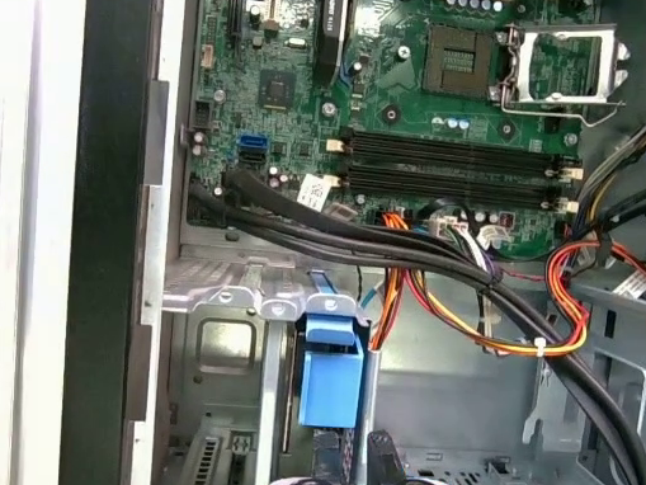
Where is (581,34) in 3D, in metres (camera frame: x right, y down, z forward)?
(0.156, -0.125, 0.301)

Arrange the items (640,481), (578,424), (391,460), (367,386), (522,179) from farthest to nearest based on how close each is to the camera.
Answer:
(522,179) > (578,424) > (640,481) > (367,386) > (391,460)

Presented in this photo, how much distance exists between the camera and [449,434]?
351 mm

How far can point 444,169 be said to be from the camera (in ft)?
1.041

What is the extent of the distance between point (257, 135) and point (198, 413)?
18.4 cm

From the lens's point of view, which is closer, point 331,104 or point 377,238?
point 377,238

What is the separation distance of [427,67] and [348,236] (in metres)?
0.133

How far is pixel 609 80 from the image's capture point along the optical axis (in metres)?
0.296

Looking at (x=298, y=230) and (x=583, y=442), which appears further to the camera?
(x=583, y=442)

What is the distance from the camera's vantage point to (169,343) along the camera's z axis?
1.043ft

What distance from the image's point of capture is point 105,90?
0.147 meters

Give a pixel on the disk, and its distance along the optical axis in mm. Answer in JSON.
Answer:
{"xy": [330, 371], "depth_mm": 178}

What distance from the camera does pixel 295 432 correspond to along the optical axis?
7.16 inches

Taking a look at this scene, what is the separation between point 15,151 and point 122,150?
0.690 feet

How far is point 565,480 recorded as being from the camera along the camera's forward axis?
0.308 m

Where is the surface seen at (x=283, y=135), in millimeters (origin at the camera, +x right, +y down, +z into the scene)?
(-24, -65, 307)

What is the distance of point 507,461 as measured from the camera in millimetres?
352

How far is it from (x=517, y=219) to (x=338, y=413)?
20.5 cm
